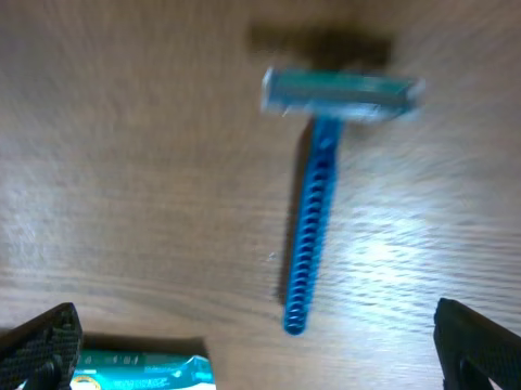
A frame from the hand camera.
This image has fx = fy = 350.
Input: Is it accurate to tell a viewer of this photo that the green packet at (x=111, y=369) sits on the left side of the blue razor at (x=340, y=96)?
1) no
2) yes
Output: 2
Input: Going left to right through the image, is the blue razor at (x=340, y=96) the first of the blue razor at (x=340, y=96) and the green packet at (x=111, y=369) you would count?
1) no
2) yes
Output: 1
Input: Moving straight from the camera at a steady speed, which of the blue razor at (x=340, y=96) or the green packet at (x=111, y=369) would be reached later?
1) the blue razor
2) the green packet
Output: 2
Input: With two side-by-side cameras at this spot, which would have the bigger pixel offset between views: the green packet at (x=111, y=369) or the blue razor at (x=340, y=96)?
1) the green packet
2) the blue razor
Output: 2
